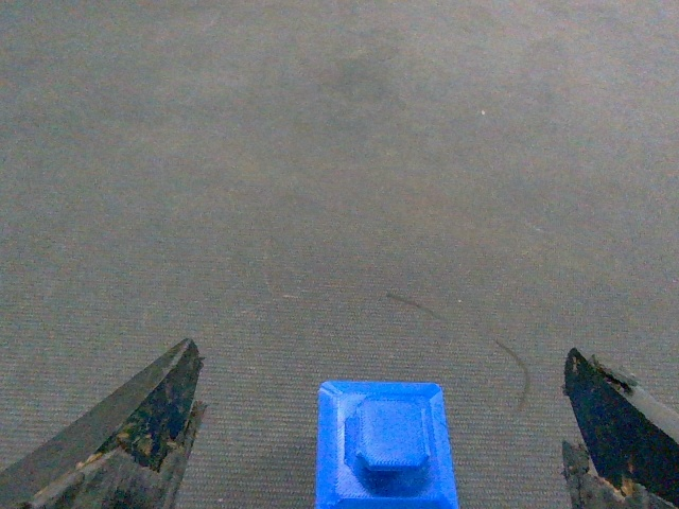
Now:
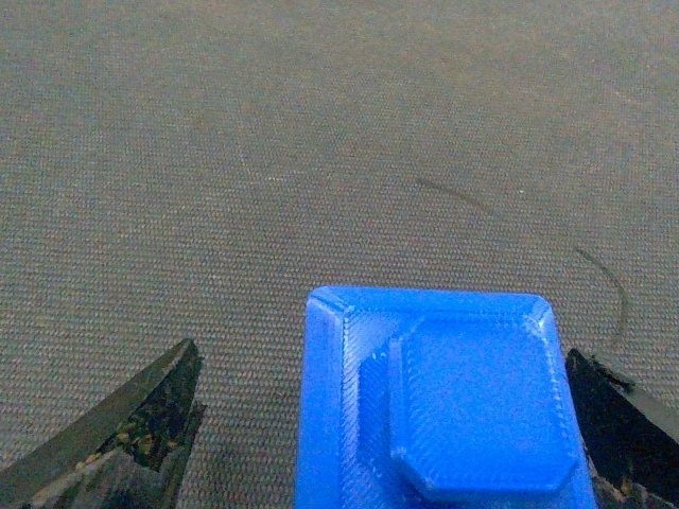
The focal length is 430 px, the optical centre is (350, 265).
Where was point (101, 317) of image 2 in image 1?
hidden
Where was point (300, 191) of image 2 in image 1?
[307, 305]
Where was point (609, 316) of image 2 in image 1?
[517, 389]
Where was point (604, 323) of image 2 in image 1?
[513, 394]
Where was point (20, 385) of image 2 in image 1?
hidden
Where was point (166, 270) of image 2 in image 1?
[219, 365]
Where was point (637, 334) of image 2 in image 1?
[533, 401]
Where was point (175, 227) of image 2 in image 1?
[223, 333]
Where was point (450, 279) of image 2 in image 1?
[409, 366]
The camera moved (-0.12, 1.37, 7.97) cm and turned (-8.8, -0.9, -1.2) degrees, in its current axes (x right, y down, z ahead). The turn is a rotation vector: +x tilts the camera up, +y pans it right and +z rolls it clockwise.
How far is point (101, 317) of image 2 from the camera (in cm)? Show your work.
Match in image 1: hidden, so can't triangulate
Estimated depth ≈ 13.6 cm
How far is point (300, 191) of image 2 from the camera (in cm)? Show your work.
Match in image 1: (307, 305)
Lens distortion: small
With the camera's turn undone = (307, 305) rotated by (8.8, 0.9, 1.2) degrees = (314, 238)
Parallax in y = 238 - 191 = 47 px
Pixels from centre = 238 - 265 = -27 px
Depth = (focal length · move down - pixels from centre · move ahead) / parallax = (430 · 1.37 - (-27) · 7.97) / 47 = (589.1 - (-215.19)) / 47 = 804.29 / 47 = 17.1 cm
